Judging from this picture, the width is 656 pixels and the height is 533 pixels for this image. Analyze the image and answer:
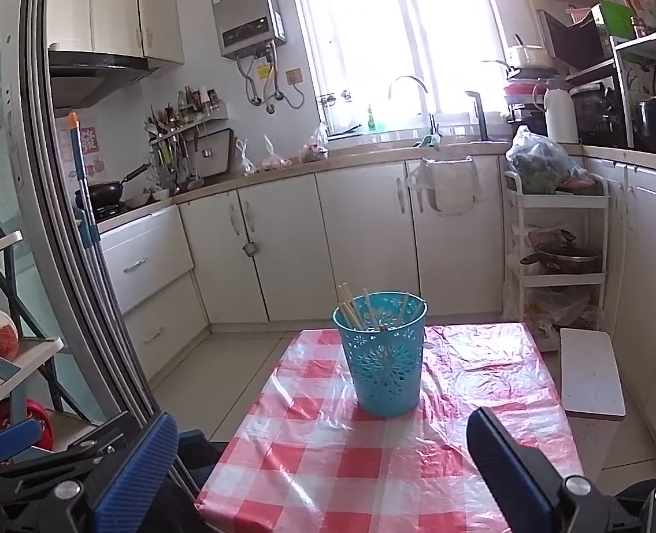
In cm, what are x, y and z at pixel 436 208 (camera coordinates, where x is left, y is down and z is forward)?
(-40.7, -22.6, 129.0)

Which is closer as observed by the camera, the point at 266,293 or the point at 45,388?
the point at 45,388

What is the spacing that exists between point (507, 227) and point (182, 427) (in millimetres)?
1480

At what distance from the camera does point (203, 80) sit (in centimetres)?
190.3

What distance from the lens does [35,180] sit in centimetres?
42.2

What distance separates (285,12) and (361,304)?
195.1 cm

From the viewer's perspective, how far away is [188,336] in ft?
5.529

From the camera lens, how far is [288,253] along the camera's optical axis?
1.582 meters

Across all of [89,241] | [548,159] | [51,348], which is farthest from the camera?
[548,159]

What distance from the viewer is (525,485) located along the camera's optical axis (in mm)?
67

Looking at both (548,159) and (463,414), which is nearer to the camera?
(463,414)

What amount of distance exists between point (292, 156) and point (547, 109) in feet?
4.391

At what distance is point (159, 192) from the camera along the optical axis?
6.454 feet

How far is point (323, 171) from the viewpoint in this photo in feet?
4.665

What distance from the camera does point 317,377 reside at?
0.626m

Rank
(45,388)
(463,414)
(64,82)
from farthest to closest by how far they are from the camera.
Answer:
(64,82) → (45,388) → (463,414)

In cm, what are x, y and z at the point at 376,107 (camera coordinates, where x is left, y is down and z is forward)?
(-26.9, -89.4, 184.0)

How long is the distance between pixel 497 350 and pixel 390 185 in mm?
909

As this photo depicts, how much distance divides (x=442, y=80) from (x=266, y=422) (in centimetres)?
189.1

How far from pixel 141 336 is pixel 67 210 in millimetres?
1030

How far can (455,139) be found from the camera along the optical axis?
169.3 cm

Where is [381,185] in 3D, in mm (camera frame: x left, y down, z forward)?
(-209, -323, 1379)

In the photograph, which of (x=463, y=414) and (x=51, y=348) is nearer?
(x=51, y=348)
